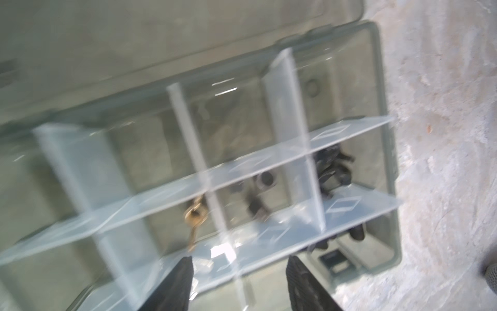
**Can you tell me the distance from the gripper's fingers to the brass key near x=194, y=218? Use a full sentence.**
Measured at the fingertips, my distance to the brass key near x=194, y=218 is 80 mm.

